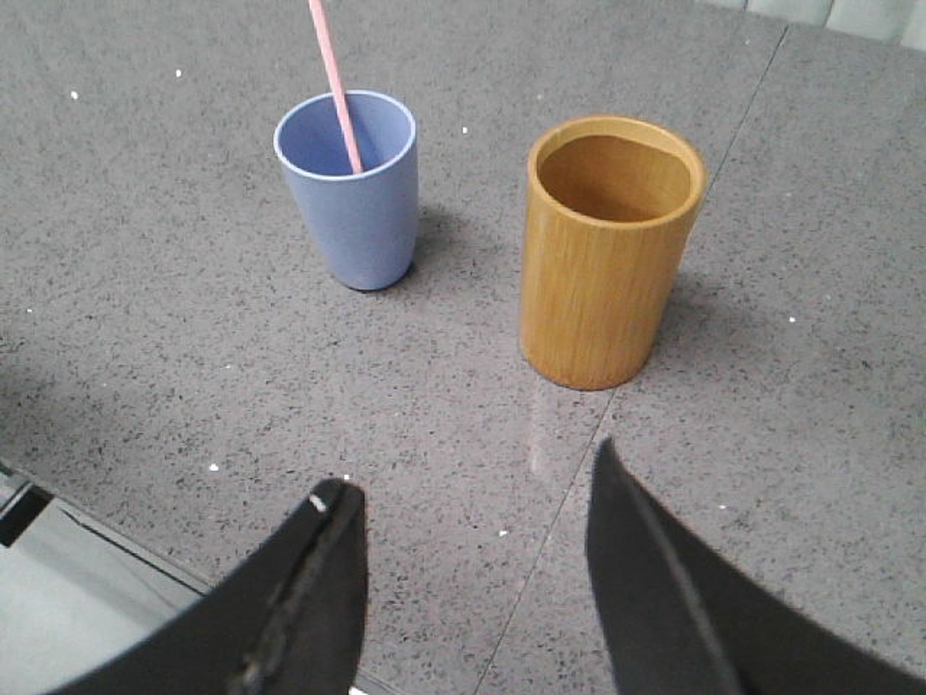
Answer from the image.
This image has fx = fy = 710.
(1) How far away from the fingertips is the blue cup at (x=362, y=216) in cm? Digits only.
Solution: 29.9
